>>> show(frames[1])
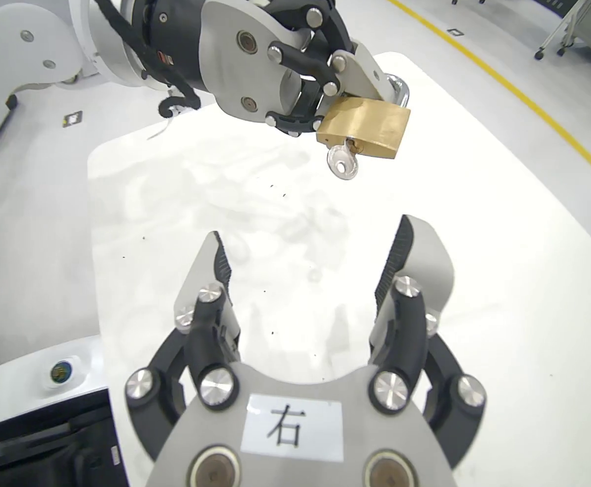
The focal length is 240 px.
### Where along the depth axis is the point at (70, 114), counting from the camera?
160.1 centimeters

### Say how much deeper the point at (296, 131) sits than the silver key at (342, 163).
2.3 centimeters

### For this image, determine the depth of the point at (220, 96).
14.6 centimeters

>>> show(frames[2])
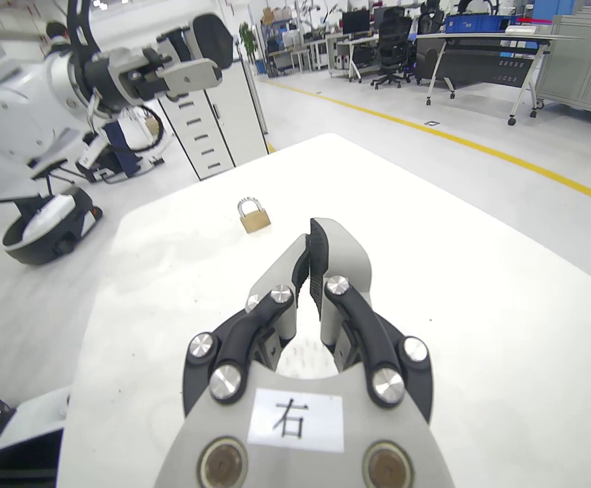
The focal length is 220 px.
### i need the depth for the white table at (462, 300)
22.1 centimeters

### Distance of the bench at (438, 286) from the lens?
23.6 centimeters

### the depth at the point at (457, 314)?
21.1 centimeters

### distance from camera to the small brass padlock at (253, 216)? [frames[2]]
36.9 centimeters

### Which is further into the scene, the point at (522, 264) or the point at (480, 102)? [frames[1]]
the point at (480, 102)

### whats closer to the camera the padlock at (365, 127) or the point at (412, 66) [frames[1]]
the padlock at (365, 127)

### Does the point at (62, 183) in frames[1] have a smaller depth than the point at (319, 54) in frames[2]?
yes

